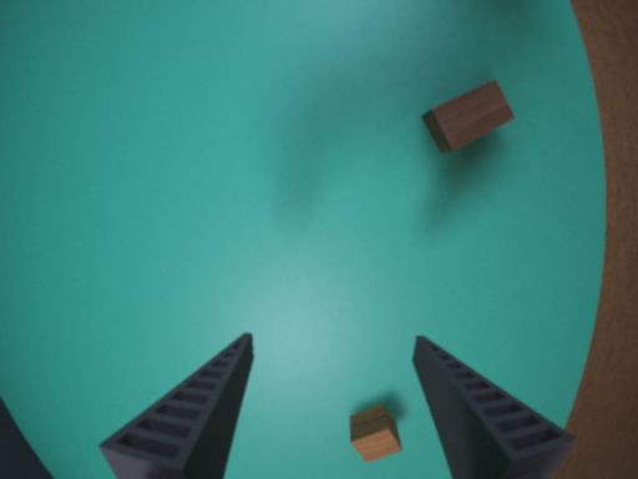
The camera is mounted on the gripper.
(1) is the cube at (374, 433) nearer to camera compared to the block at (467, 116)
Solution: No.
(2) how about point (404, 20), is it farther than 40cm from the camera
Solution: No.
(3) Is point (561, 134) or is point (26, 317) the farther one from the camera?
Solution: point (26, 317)
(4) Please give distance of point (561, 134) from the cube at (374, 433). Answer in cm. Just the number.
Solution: 27.1
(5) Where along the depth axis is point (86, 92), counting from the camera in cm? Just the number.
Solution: 19.4
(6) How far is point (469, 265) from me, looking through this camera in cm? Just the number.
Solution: 20.7
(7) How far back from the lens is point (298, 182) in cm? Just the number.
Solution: 20.2
